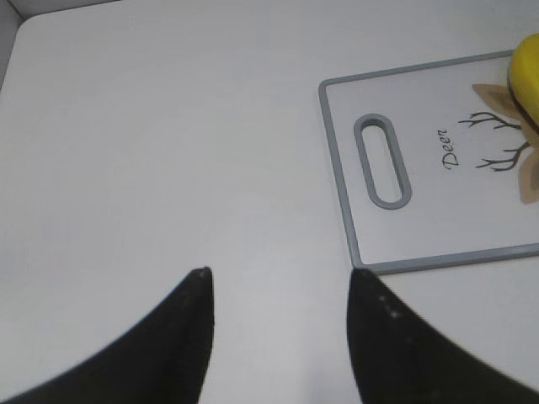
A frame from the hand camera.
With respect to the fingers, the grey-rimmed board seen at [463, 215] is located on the right.
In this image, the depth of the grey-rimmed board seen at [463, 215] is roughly 37.5 cm.
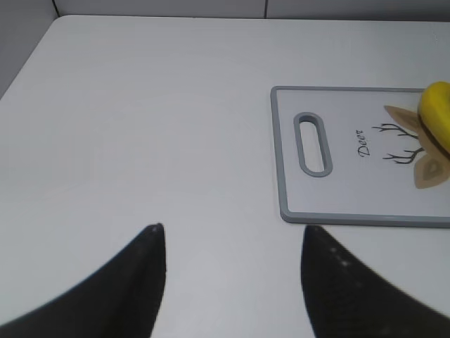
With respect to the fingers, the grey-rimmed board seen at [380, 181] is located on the right.
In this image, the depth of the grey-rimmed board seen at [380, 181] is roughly 40.8 cm.
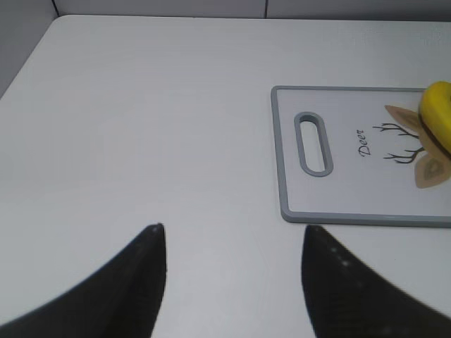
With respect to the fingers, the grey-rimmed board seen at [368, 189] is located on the right.
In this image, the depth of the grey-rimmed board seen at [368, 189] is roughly 40.0 cm.
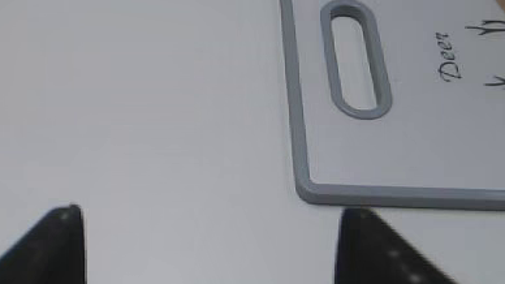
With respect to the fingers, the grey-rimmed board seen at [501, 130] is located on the right.
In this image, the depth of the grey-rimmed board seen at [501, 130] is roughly 40.6 cm.
